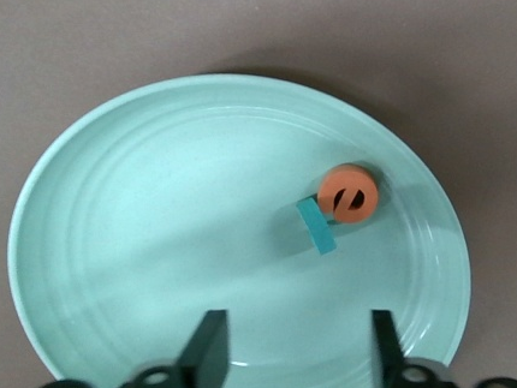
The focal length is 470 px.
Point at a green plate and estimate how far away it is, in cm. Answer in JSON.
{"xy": [156, 218], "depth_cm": 20.7}
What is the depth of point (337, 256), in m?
0.213
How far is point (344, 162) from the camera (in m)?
0.197
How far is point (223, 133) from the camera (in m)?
0.191
